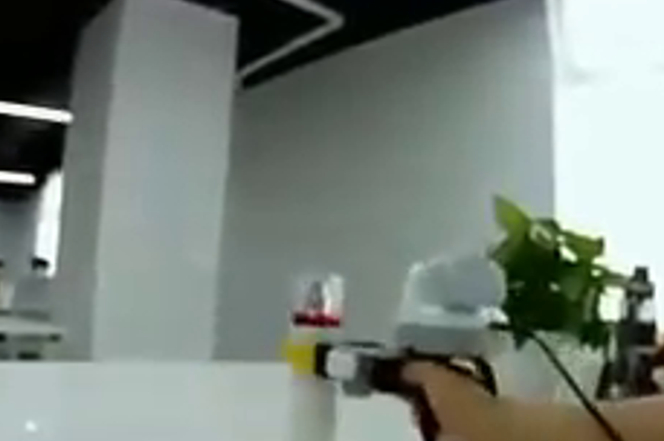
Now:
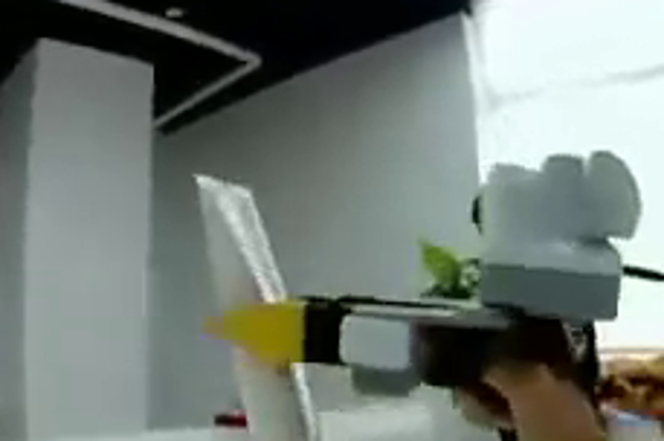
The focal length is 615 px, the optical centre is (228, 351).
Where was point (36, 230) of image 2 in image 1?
[113, 174]
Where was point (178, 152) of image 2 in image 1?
[258, 105]
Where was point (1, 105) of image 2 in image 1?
[83, 50]
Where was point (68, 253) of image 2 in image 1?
[144, 196]
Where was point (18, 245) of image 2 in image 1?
[95, 188]
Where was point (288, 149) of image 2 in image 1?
[368, 109]
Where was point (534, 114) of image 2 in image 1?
[612, 93]
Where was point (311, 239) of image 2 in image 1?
[388, 199]
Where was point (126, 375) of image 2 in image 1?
[193, 319]
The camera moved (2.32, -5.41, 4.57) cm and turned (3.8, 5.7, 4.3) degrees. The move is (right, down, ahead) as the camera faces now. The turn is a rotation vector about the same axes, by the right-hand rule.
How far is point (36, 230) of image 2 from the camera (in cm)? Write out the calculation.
Match in image 1: (113, 174)
Lens distortion: too large to triangulate
Depth ≈ 279.4 cm
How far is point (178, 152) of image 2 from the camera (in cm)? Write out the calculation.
Match in image 1: (258, 105)
Lens distortion: too large to triangulate
Depth ≈ 400.4 cm
